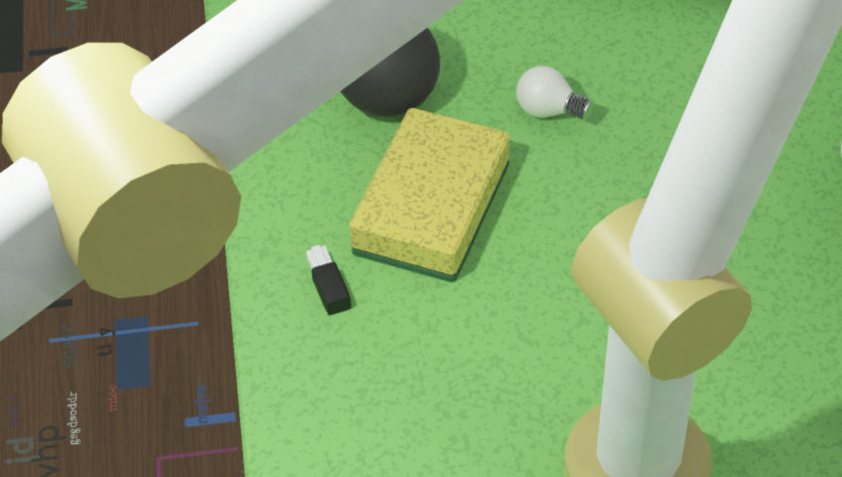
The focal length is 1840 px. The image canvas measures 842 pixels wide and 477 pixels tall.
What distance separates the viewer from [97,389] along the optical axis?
72.03 inches

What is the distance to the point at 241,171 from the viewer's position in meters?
1.123

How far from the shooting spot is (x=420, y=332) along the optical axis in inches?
41.04

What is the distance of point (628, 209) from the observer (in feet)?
2.747

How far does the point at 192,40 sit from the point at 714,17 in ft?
2.199

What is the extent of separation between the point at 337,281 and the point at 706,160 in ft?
1.085

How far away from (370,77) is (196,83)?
0.526 metres

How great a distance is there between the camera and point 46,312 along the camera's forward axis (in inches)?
74.50

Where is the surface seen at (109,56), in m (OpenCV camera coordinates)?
(-0.101, -0.059, 0.598)

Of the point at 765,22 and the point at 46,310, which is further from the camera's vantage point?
the point at 46,310

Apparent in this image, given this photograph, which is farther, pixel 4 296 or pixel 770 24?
pixel 770 24

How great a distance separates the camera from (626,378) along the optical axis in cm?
86.9

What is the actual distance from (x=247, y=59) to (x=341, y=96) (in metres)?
0.581

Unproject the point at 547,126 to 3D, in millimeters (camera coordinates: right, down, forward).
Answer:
(78, -69, 1142)

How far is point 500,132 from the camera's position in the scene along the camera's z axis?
1101 millimetres

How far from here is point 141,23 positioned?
7.102 feet
